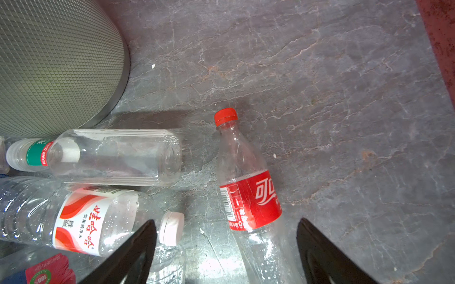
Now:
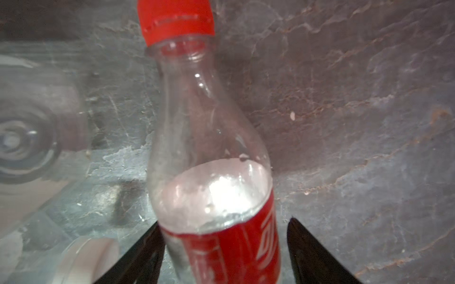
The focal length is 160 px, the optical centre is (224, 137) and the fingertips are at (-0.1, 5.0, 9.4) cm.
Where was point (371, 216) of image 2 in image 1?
[348, 227]
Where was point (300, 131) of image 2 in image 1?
[281, 164]
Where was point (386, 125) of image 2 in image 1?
[333, 160]
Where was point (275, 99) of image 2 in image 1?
[264, 148]
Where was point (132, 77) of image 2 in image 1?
[199, 140]
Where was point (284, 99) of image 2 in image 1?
[268, 147]
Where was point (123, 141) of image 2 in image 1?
[192, 168]
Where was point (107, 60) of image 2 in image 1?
[191, 134]
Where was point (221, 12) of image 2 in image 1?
[237, 114]
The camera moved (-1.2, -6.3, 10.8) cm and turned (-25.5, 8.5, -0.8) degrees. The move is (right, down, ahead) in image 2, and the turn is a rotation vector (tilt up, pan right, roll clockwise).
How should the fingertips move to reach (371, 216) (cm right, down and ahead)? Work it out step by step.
Match in image 1: (348, 227)
Lens distortion: small
Without the rotation = (348, 227) rotated by (25.5, -8.5, 0.8) degrees = (301, 145)
Shift in y = 145 - 216 = -71 px
Pixels from centre = 145 - 137 = 8 px
Depth = (focal length * move down - pixels from centre * move ahead) / shift = (160 * (-6.3) - 8 * 10.8) / (-71) = (-1008 - 86.4) / (-71) = -1094.4 / (-71) = 15.4 cm
Right of the camera: about 14.2 cm
Down from the camera: about 7.1 cm
From the fingertips = (right, down, depth) - fingertips = (14.2, 7.1, 15.4) - (-0.1, 5.0, 9.4) = (14.3, 2.1, 6.0) cm
Is that point where the fingertips would close? no
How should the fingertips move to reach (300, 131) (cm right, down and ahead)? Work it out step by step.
Match in image 1: (281, 164)
Lens distortion: small
Without the rotation = (281, 164) rotated by (25.5, -8.5, 0.8) degrees = (256, 92)
Shift in x = 256 - 300 = -44 px
Pixels from centre = 256 - 224 = 32 px
Depth = (focal length * move right - pixels from centre * move ahead) / shift = (160 * (-1.2) - 32 * 10.8) / (-44) = (-192 - 345.6) / (-44) = -537.6 / (-44) = 12.2 cm
Right of the camera = (x - centre x) * depth / focal length = (300 - 224) * 12.2 / 160 = 5.8 cm
Down from the camera = (y - centre y) * depth / focal length = (131 - 137) * 12.2 / 160 = -0.5 cm
From the fingertips = (right, down, depth) - fingertips = (5.8, -0.5, 12.2) - (-0.1, 5.0, 9.4) = (5.9, -5.5, 2.8) cm
Is that point where the fingertips would close? no
